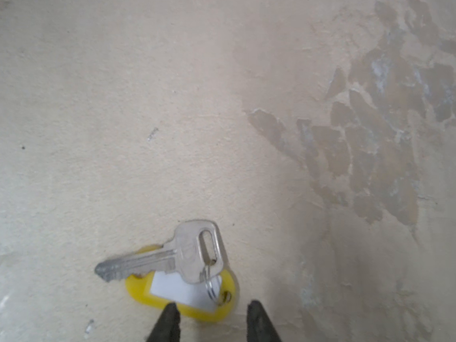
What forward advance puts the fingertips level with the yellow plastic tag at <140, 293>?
Approx. 1.7 centimetres.
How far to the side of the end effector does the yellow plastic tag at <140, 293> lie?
Left by 3.0 centimetres.
